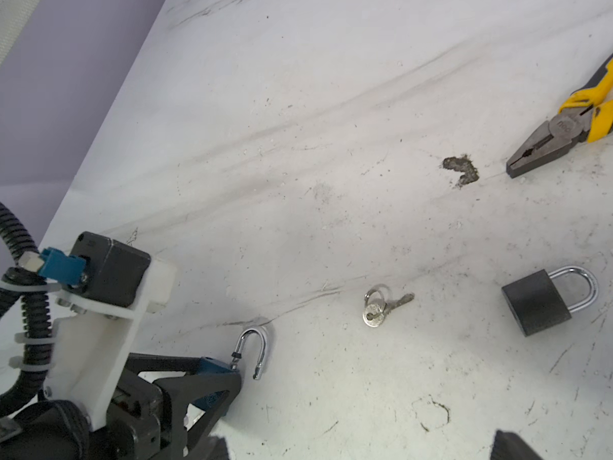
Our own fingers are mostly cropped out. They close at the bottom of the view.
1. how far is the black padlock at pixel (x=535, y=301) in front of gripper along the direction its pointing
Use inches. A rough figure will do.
4 in.
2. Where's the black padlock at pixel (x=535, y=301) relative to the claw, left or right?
Right.
